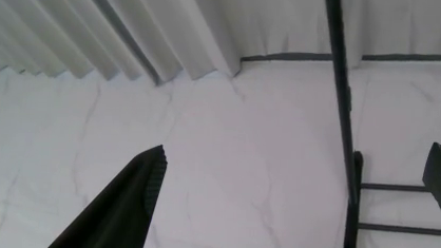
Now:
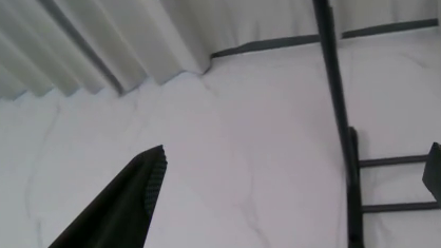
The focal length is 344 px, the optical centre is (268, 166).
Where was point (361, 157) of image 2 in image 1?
[363, 180]
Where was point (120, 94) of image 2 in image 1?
[157, 84]
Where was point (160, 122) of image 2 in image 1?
[192, 119]
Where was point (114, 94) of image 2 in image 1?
[151, 83]
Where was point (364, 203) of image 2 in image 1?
[360, 220]
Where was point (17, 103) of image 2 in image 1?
[60, 80]
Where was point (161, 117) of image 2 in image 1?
[193, 114]
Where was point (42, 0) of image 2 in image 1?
[98, 1]
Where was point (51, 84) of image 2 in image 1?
[91, 66]
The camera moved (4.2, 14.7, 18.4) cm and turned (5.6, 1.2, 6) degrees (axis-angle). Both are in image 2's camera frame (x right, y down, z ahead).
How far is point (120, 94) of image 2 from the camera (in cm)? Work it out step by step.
Match in image 1: (157, 84)
Lens distortion: small
Without the rotation = (157, 84) rotated by (-5.6, -1.2, -6) degrees = (145, 131)
Shift in y = 131 − 94 = 37 px
Pixels from centre = 131 − 166 = -35 px
Depth = (focal length × move down − pixels from centre × move ahead) / shift = (344 × 14.7 − (-35) × 18.4) / 37 = (5056.8 − (-644)) / 37 = 5700.8 / 37 = 154.1 cm
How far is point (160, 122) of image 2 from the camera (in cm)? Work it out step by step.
Match in image 1: (192, 119)
Lens distortion: small
Without the rotation = (192, 119) rotated by (-5.6, -1.2, -6) degrees = (182, 161)
Shift in y = 161 − 122 = 39 px
Pixels from centre = 161 − 166 = -5 px
Depth = (focal length × move down − pixels from centre × move ahead) / shift = (344 × 14.7 − (-5) × 18.4) / 39 = (5056.8 − (-92)) / 39 = 5148.8 / 39 = 132.0 cm
